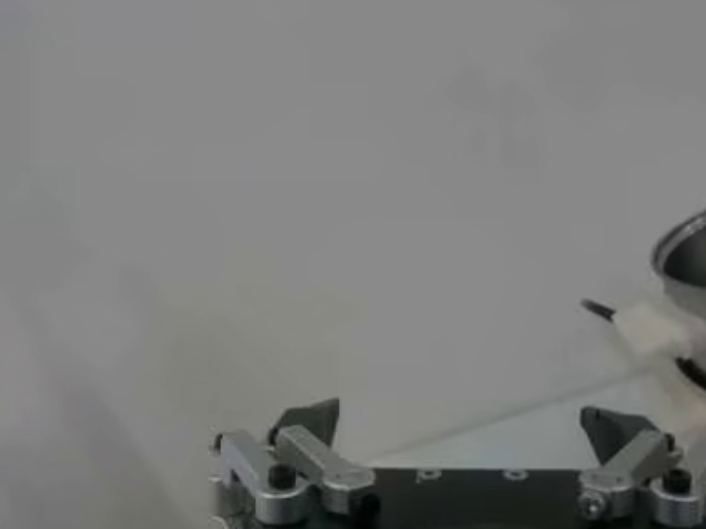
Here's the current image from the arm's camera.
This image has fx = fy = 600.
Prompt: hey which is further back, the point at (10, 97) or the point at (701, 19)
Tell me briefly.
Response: It would be the point at (10, 97).

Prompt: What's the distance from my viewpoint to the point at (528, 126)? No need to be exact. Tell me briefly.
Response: 64 cm from the camera.

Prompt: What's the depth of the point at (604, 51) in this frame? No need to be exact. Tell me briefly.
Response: Its depth is about 61 cm.

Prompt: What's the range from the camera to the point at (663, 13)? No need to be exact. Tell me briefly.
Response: Roughly 59 cm.

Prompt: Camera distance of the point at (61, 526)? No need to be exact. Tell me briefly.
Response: Roughly 83 cm.

